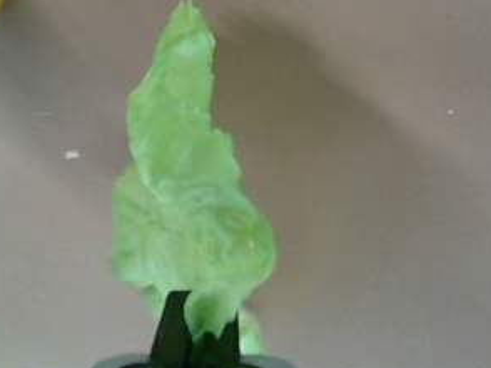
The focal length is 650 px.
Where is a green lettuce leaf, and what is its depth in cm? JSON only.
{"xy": [191, 235], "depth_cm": 14.1}
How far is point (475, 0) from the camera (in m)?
0.18
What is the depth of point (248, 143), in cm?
22.7
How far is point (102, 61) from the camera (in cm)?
23.9
